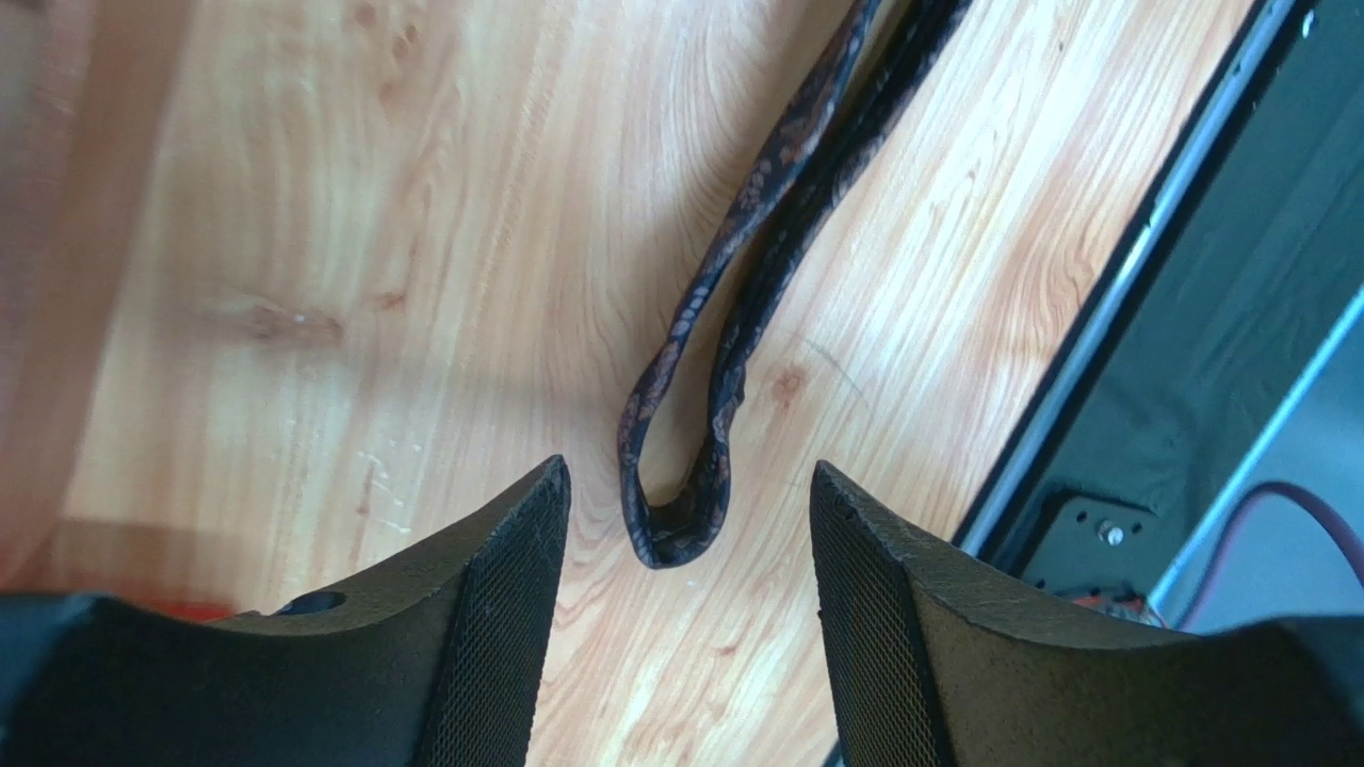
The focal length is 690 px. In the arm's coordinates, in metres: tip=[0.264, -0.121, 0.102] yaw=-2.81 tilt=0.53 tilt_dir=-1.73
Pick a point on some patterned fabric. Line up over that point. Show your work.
Patterned fabric: at (812, 161)
Where the gripper would land: (614, 332)
Offset right in the picture: about 0.069 m
Offset up in the picture: about 0.056 m
Picture right, in the arm's axes = (cos(yaw), sin(yaw)) = (cos(-2.81), sin(-2.81)) = (-0.946, -0.326)
Picture up, in the arm's axes = (-sin(yaw), cos(yaw)) = (0.326, -0.946)
Move = offset right * picture right + offset up * picture up = 0.069 * (-0.946, -0.326) + 0.056 * (0.326, -0.946) = (-0.047, -0.075) m
Target = tip + move = (0.264, -0.121) + (-0.047, -0.075) = (0.217, -0.196) m
Distance to move = sqrt((-0.047)^2 + (-0.075)^2) = 0.089 m
Already lined up (within 0.02 m)? 0.089 >= 0.02, so no
